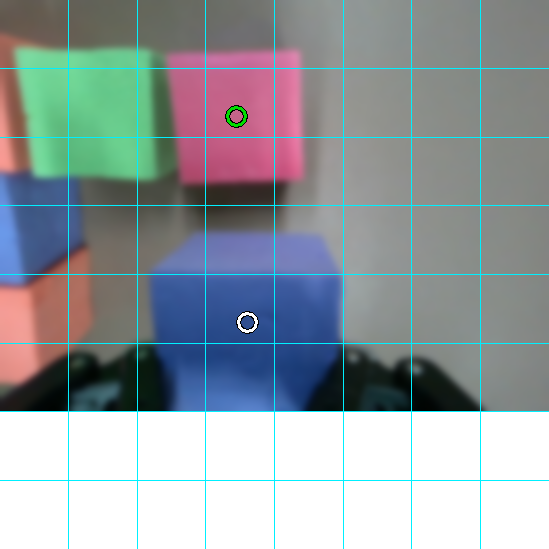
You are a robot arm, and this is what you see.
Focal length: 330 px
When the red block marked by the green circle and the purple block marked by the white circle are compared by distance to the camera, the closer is the purple block.
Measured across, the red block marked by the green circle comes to two inches.
